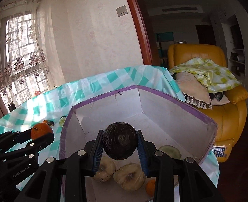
The camera is separated from the box @ (176,99) by 22.1 cm.
The range from the camera to the dark purple round fruit @ (120,143) is 9.8 cm.
From where the picture was taken, pixel (93,72) is about 105.0 cm away.
Along the camera's viewing axis, pixel (131,166) is 18.2 cm out.
From the viewpoint of this photo, pixel (59,176) is 5.3 cm away.
